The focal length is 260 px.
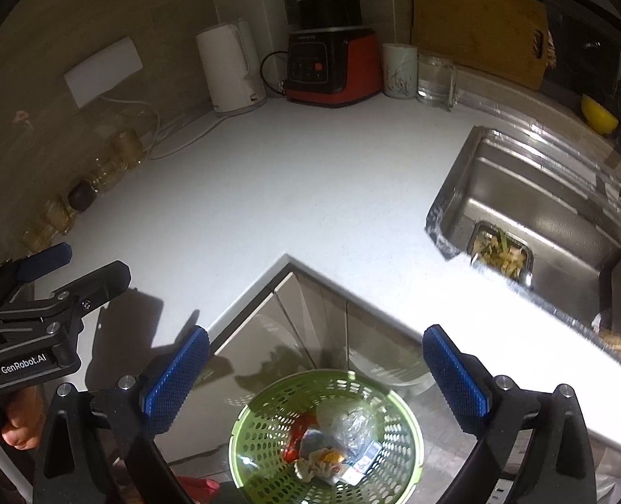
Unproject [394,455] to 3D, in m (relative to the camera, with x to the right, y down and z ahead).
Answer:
(0.140, 0.344, 0.321)

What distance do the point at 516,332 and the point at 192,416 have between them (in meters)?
0.402

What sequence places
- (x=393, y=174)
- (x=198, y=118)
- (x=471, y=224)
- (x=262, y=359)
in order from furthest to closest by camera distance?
(x=198, y=118)
(x=471, y=224)
(x=262, y=359)
(x=393, y=174)

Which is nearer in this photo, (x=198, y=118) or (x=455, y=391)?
(x=455, y=391)

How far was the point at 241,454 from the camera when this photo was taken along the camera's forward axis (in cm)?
28.2

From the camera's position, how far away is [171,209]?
36.6cm

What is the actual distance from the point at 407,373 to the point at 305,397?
18.6cm

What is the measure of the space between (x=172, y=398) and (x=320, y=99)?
58.7 cm

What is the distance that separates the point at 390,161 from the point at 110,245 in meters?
0.476

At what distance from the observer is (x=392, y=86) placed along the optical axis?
1.647 feet

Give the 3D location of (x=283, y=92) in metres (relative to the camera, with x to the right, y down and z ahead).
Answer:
(-0.075, -0.438, 0.612)

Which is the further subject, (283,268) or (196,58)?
(196,58)

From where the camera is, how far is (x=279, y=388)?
0.339 m

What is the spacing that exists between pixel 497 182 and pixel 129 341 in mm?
728

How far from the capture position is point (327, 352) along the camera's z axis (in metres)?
0.566

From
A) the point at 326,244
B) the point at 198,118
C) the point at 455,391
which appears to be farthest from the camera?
the point at 198,118

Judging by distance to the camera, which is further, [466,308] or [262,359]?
[262,359]

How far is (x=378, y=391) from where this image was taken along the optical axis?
1.025ft

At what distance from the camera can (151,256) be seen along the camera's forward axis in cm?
30.9

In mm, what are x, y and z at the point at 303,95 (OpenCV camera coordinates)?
(-16, -365, 525)

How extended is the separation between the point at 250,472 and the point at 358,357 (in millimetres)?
277

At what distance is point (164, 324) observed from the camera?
242mm

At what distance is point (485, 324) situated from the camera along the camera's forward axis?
19.6 centimetres
